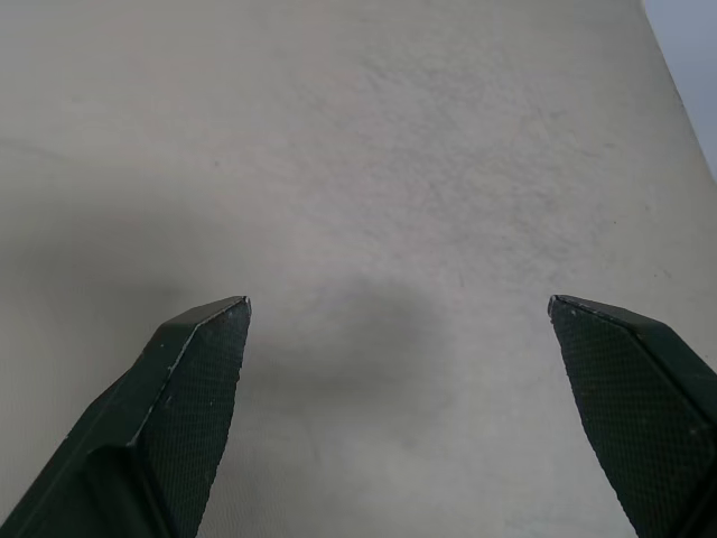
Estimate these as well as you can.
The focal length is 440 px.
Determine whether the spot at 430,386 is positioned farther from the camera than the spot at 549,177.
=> No.
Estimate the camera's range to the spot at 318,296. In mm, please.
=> 158
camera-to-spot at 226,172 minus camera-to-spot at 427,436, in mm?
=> 28
